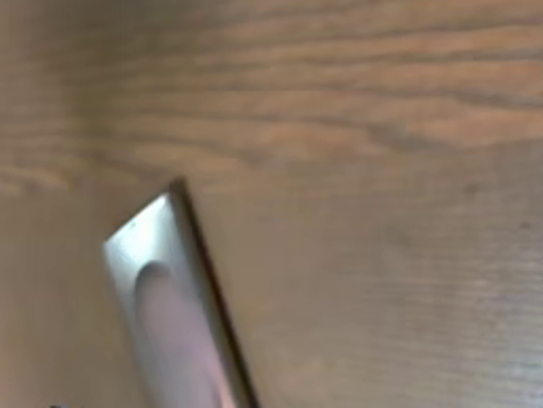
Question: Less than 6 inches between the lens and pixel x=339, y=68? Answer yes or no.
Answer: no

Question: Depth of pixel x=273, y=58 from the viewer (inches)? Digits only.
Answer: 12.7

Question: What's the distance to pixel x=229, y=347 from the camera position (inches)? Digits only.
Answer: 13.8

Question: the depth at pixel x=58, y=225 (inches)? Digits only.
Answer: 18.5

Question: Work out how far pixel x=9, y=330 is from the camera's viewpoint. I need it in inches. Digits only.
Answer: 20.7

